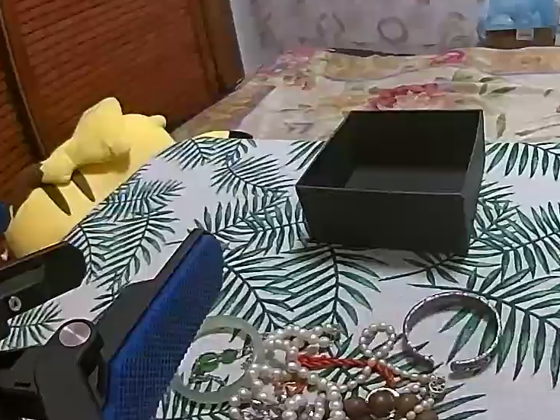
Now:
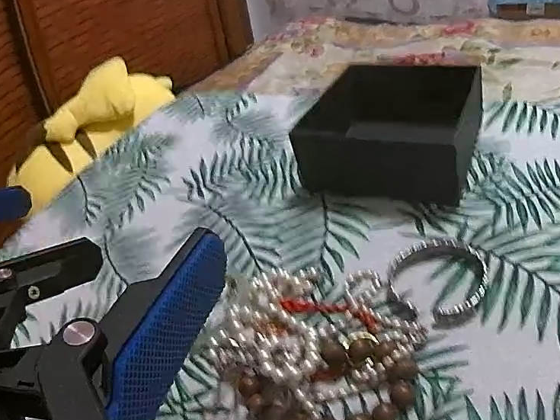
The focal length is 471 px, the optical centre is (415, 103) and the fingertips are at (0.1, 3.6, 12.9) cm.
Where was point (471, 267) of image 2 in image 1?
[484, 316]
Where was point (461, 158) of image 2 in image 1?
[468, 208]
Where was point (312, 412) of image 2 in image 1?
out of view
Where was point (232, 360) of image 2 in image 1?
[255, 417]
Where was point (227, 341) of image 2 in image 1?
[248, 400]
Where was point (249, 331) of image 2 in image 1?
[269, 388]
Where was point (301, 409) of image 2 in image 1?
out of view
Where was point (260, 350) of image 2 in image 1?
[284, 409]
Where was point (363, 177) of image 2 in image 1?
[370, 229]
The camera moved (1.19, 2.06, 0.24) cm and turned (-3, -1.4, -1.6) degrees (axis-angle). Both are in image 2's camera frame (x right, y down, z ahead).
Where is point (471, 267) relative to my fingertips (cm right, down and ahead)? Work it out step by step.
Same point in image 1: (484, 316)
Lens distortion: too large to triangulate
Depth ≈ 28.4 cm
Right of the camera ≈ 3.6 cm
Down from the camera ≈ 10.3 cm
From the fingertips = (right, down, depth) − fingertips = (3.6, 10.3, 28.4) − (0.1, 3.6, 12.9) = (3.5, 6.7, 15.5) cm
Is that point where the fingertips would close? no
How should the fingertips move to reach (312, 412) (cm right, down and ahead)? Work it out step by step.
Same point in image 1: out of view, so can't triangulate
Depth ≈ 18.9 cm
Right of the camera ≈ -5.0 cm
Down from the camera ≈ 15.0 cm
From the fingertips = (right, down, depth) − fingertips = (-5.0, 15.0, 18.9) − (0.1, 3.6, 12.9) = (-5.1, 11.4, 6.0) cm
Is that point where the fingertips would close? no
